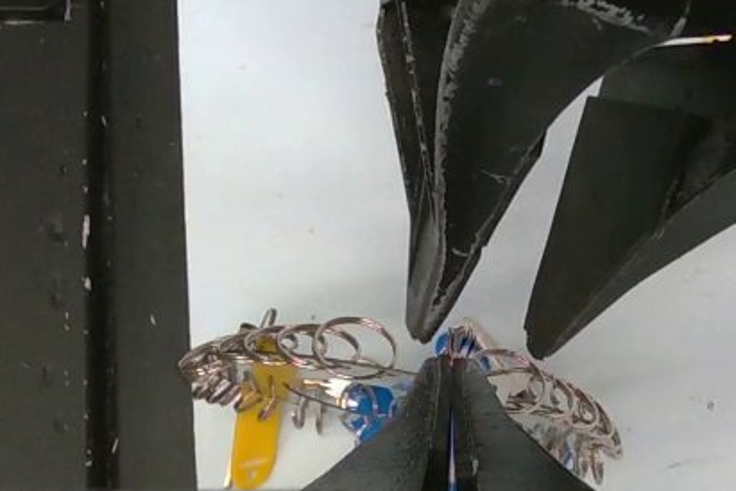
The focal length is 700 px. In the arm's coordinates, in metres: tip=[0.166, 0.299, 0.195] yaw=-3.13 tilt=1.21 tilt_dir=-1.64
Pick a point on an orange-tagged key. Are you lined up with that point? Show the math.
Orange-tagged key: pixel (256, 423)
Where the gripper would land if lowered vertically: (376, 448)
Offset right in the image: about -0.053 m
Offset up in the image: about 0.010 m
Image right, in the arm's axes = (cos(yaw), sin(yaw)) = (cos(-3.13), sin(-3.13)) = (-1.000, -0.012)
Image up, in the arm's axes = (-sin(yaw), cos(yaw)) = (0.012, -1.000)
Move = offset right * image right + offset up * image up = -0.053 * (-1.000, -0.012) + 0.010 * (0.012, -1.000) = (0.053, -0.009) m
New position = tip + move = (0.166, 0.299) + (0.053, -0.009) = (0.219, 0.290) m
Length of the move = sqrt(0.053^2 + (-0.009)^2) = 0.054 m
Lined up (within 0.02 m)? 0.054 >= 0.02, so no
